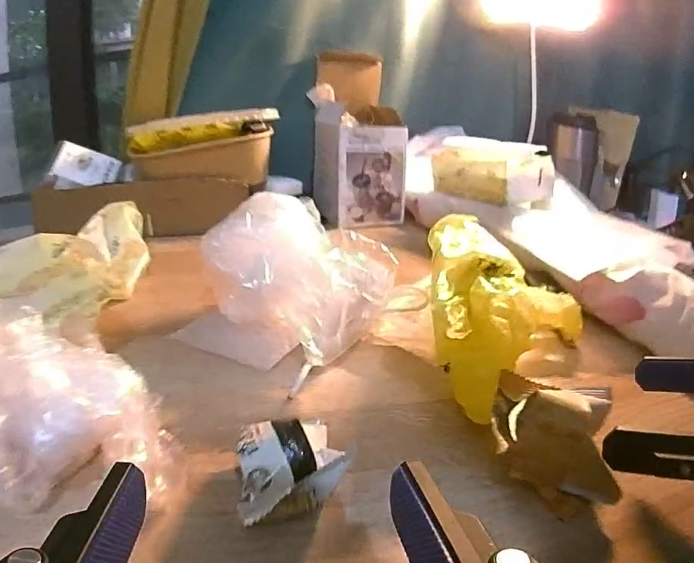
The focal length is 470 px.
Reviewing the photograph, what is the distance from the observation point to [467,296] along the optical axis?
0.24 metres

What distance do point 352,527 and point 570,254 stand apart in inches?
11.73

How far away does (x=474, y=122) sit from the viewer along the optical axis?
2.274ft

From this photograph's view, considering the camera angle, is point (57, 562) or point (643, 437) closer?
point (57, 562)

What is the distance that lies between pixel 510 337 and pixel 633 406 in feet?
0.42

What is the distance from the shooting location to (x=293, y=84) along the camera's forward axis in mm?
560

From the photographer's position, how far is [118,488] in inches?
3.56

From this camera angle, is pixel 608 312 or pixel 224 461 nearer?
pixel 224 461

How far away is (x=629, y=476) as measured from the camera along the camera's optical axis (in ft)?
0.68

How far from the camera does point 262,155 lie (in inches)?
20.02

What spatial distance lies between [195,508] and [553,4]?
705mm

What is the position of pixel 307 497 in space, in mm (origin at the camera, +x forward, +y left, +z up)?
(166, 14, -83)

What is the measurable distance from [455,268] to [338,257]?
0.08m

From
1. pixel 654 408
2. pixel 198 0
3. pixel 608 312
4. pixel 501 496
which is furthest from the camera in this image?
pixel 198 0

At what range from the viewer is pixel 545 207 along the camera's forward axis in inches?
18.99

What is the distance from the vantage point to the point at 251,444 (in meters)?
0.17

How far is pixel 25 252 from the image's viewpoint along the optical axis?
24.1cm

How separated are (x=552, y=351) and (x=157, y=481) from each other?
27.8 cm

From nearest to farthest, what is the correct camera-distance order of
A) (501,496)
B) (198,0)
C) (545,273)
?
(501,496)
(545,273)
(198,0)

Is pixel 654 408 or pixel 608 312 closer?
pixel 654 408

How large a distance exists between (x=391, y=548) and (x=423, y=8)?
2.117ft

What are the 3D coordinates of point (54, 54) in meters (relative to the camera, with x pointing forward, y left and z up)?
(0.521, 0.397, 0.347)

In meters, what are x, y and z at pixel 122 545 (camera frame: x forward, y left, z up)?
(0.084, 0.049, -0.059)
